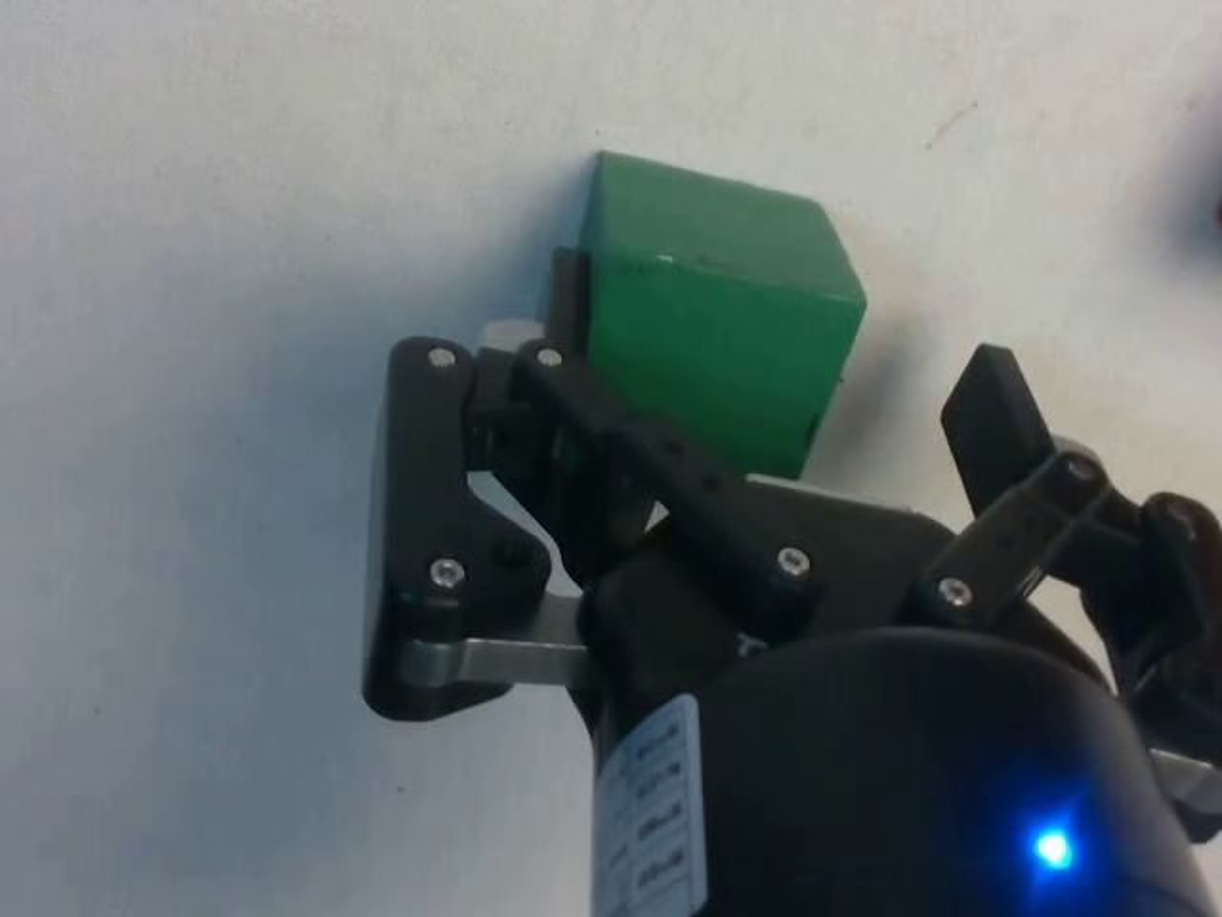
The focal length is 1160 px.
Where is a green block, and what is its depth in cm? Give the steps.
Location: (728, 300)
Edge pixels: (593, 291), (848, 351)
Apparent size = √((848 - 593)² + (351 - 291)²) = 262 px
Physical size ≈ 4.8 cm
Depth = focal length · physical size / apparent size = 1160 · 4.8 / 262 = 21.3 cm
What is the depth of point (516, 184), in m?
0.251
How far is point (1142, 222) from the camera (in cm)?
26.2
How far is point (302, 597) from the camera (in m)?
0.313
